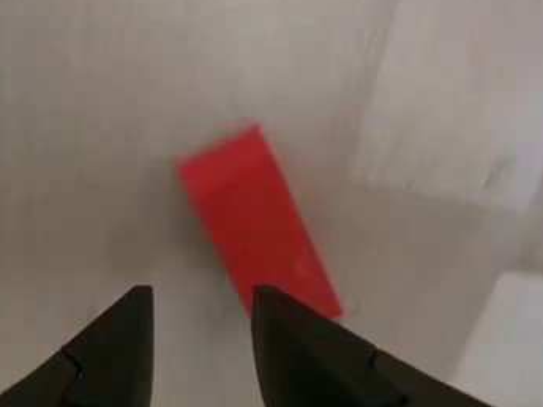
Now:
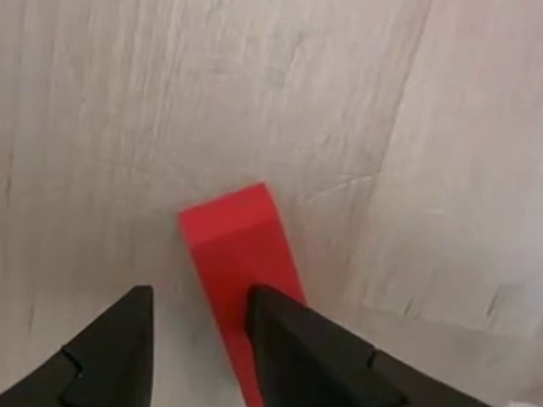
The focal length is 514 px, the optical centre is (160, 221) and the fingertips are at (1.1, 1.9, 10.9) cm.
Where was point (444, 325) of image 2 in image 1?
[443, 199]
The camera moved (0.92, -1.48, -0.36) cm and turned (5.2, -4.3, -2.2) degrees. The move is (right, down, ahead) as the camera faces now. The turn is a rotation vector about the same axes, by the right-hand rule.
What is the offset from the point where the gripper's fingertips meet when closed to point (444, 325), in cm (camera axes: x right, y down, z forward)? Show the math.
Same point in image 1: (443, 199)
Lens distortion: small
With the camera's turn undone = (443, 199) rotated by (-5.2, 4.3, 2.2) degrees = (496, 258)
Disparity in y = 258 - 325 = -67 px
Pixels from centre = 258 - 221 = 37 px
Depth = (focal length * move down - pixels from centre * move ahead) / disparity = (514 * (-1.48) - 37 * (-0.36)) / (-67) = (-760.72 - (-13.32)) / (-67) = -747.4 / (-67) = 11.2 cm
Right of the camera = (x - centre x) * depth / focal length = (444 - 160) * 11.2 / 514 = 6.2 cm
Down from the camera = (y - centre y) * depth / focal length = (325 - 221) * 11.2 / 514 = 2.3 cm
From the fingertips = (right, down, depth) - fingertips = (6.2, 2.3, 11.2) - (1.1, 1.9, 10.9) = (5.1, 0.4, 0.3) cm
Would the fingertips close on that exact spot? no
